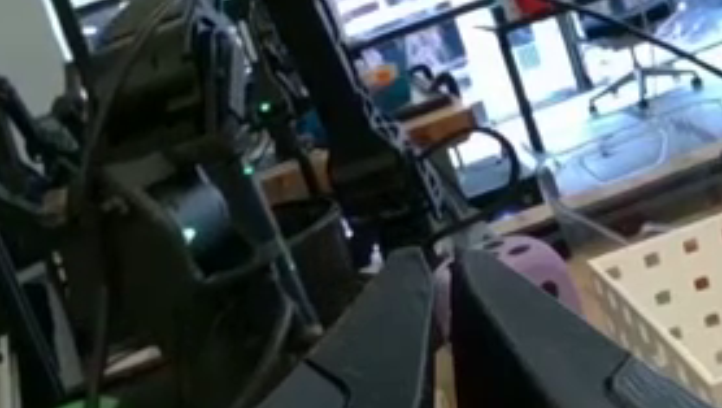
Operator: I'm trying to figure out if the spot at x=585, y=219 or the spot at x=214, y=139 is closer to the camera. Which?
Robot: the spot at x=214, y=139
Operator: i need the depth for the spot at x=401, y=284
Robot: 93 millimeters
Operator: How far is it from the spot at x=105, y=240 over to the spot at x=564, y=45?
Robot: 3891 millimeters
Operator: distance from the spot at x=214, y=139 to the spot at x=151, y=89?
Robot: 40 millimeters
Operator: What's the camera's distance to the spot at x=564, y=45?
Robot: 4026 millimeters
